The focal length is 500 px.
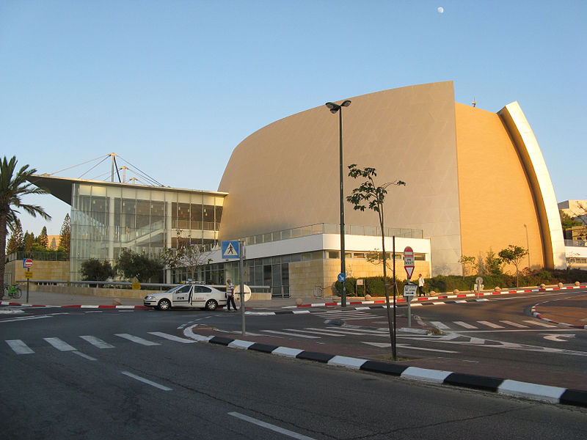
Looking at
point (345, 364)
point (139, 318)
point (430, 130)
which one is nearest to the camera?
point (345, 364)

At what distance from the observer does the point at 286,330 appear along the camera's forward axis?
55.9 feet

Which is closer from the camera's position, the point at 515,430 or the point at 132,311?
the point at 515,430

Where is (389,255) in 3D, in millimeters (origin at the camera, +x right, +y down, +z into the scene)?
(7993, 2971, 41500)

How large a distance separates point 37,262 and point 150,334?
60.3 metres

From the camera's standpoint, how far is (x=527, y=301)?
32594mm

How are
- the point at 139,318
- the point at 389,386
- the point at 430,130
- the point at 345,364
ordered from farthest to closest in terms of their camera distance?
the point at 430,130 → the point at 139,318 → the point at 345,364 → the point at 389,386

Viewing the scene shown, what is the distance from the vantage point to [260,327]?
18.2 meters

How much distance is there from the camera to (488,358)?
34.4 ft

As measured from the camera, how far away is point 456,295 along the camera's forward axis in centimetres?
4231

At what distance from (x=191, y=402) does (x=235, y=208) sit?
6625 centimetres

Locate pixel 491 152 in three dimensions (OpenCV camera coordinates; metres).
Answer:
(23.03, -7.82, 57.91)

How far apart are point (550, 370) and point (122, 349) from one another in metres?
9.11

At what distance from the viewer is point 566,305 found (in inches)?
1058

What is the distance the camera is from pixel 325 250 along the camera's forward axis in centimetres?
4050

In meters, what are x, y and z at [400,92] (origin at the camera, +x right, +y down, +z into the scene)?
(12.47, -14.76, 57.66)

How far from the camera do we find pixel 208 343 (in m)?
13.4

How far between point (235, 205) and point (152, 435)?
6798 centimetres

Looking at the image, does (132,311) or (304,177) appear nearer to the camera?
(132,311)

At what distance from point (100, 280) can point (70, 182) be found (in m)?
14.5

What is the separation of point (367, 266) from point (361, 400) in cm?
3673

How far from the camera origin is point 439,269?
50.7 meters
